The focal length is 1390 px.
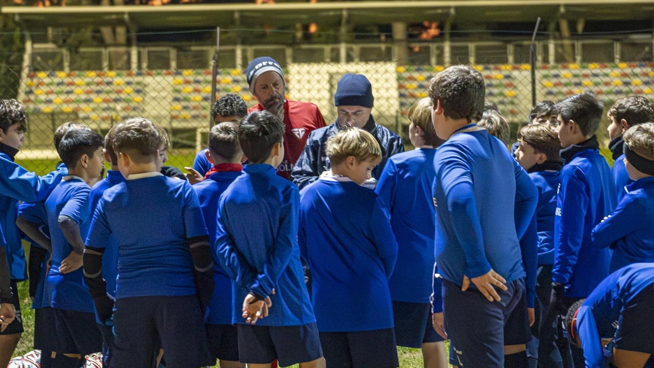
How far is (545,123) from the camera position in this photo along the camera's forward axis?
8828mm

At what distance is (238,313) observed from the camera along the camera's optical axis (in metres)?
6.43

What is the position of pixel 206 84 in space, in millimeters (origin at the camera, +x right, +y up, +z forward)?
(-2935, 2436, 33969)

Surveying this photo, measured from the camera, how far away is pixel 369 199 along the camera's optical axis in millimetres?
6695

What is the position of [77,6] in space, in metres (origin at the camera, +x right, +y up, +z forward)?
(-8.95, 6.35, 49.94)

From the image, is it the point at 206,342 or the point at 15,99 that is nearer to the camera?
the point at 206,342

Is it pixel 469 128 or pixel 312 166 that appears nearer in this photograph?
pixel 469 128

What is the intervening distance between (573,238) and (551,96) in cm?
2698

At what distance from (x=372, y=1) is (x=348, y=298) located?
41.1m

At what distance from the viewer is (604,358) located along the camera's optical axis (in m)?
6.07

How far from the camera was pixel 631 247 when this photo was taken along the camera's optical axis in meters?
7.09

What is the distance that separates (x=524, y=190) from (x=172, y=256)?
165cm

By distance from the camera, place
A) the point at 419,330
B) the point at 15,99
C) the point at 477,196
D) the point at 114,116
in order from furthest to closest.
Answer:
the point at 114,116 > the point at 15,99 > the point at 419,330 > the point at 477,196

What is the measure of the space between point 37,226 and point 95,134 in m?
0.83

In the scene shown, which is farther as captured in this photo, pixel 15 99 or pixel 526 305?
pixel 15 99

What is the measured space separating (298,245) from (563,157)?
81.4 inches

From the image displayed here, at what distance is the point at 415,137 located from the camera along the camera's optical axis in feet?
24.3

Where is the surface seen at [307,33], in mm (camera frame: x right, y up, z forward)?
(-687, 5377, 49937)

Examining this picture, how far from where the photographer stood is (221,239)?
21.0ft

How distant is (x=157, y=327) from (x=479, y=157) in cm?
176

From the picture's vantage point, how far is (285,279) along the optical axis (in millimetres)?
6402

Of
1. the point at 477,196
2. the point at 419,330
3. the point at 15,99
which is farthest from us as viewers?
the point at 15,99

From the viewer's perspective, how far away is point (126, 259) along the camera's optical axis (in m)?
6.48
